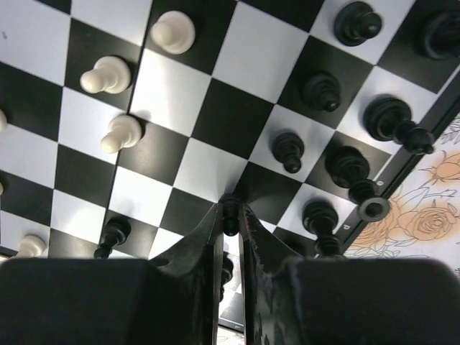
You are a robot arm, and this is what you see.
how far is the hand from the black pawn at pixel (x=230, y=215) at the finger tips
0.4 cm in a straight line.
